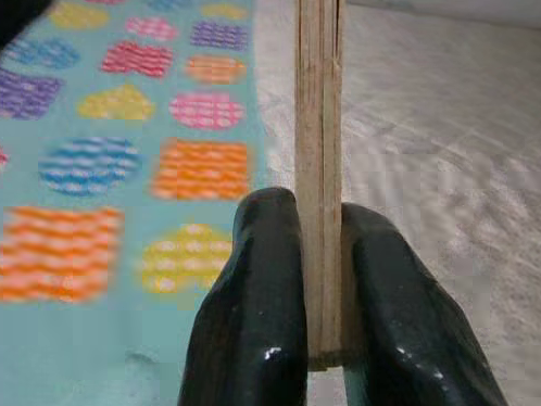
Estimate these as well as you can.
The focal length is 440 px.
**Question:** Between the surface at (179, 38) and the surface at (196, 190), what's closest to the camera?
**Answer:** The surface at (196, 190)

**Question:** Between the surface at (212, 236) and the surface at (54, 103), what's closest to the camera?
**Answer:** The surface at (212, 236)

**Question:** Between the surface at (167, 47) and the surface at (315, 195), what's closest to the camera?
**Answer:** The surface at (315, 195)

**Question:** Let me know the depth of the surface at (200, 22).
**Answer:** About 107.5 cm

